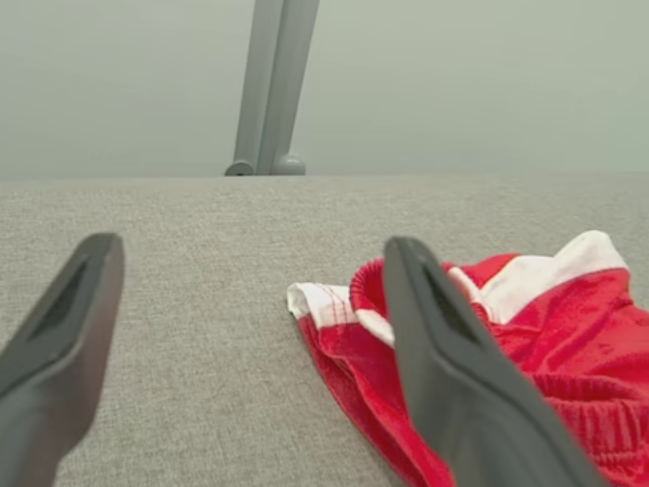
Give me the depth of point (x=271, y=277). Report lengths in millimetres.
331mm.
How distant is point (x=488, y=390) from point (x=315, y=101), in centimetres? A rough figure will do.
71cm.
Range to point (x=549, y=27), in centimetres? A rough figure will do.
83cm.
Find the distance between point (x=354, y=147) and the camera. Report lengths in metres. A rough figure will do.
0.82m.
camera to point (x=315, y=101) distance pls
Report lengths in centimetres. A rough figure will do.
77cm.
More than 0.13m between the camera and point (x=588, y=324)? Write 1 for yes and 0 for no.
1
